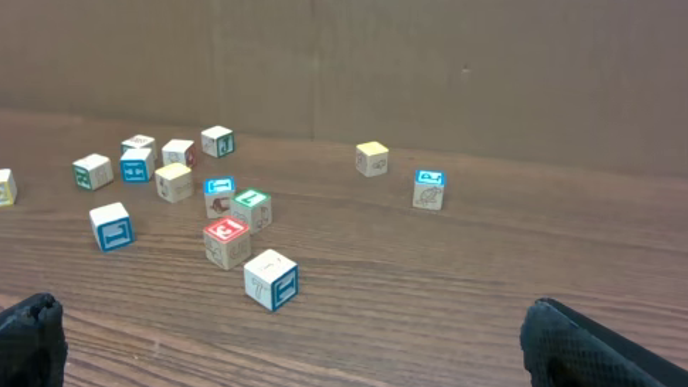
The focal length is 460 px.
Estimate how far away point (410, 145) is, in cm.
62.4
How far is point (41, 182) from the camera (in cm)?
55.1
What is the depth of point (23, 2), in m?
0.733
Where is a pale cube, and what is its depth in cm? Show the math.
Pixel: (111, 221)
Edges: (105, 206), (119, 247)
Size in pixels = √((119 - 105)² + (247 - 206)²) = 43 px
True size ≈ 4.0 cm
Depth = focal length × true size / size in pixels = 460 × 4.0 / 43 = 42.8 cm
